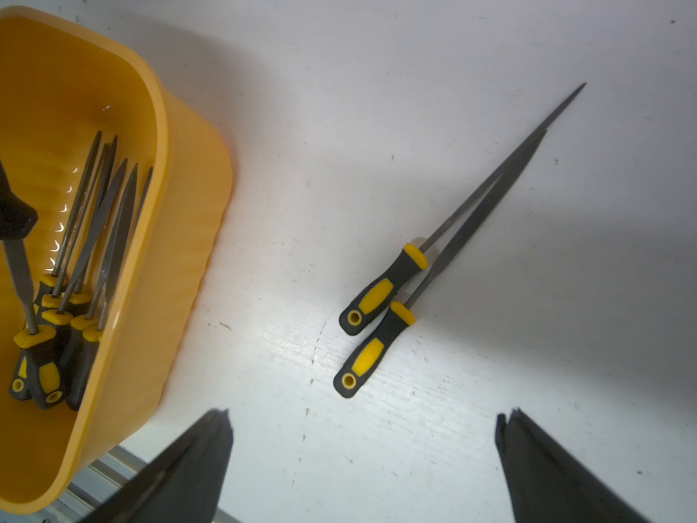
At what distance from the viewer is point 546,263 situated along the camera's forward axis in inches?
6.05

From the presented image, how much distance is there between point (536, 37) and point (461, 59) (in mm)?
39

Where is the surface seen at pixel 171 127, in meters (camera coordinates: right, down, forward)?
(-0.082, -0.058, 0.138)

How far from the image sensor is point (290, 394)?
19.5 centimetres

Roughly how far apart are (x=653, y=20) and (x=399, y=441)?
0.812ft

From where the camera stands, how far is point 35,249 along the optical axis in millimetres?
237

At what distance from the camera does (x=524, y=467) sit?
2.96 inches

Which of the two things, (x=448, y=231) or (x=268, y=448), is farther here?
(x=268, y=448)

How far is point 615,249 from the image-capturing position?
0.477ft

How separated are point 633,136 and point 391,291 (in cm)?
14.2

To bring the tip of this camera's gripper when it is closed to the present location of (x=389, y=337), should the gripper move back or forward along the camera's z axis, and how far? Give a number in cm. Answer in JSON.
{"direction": "forward", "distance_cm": 7.0}

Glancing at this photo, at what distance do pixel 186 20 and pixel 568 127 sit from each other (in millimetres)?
259

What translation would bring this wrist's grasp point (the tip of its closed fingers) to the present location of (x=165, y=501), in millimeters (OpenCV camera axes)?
(-43, -2, -31)

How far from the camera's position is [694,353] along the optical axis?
0.137 meters

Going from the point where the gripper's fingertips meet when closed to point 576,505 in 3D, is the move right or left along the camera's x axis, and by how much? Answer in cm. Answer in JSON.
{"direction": "right", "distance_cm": 4.3}

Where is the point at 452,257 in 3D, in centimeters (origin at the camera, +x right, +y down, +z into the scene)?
(6.0, -0.2, 16.5)

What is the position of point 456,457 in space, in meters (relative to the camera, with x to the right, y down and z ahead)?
(0.062, 0.105, 0.167)

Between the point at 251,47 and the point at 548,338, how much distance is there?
249 mm

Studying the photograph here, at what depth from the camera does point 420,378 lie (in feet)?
0.565

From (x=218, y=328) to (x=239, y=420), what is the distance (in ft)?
0.199

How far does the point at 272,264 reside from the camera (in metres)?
0.197

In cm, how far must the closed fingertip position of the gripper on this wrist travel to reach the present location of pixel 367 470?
11.2

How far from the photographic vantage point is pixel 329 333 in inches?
7.37

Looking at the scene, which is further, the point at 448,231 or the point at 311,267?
the point at 311,267

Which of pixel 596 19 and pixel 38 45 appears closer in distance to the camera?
pixel 596 19
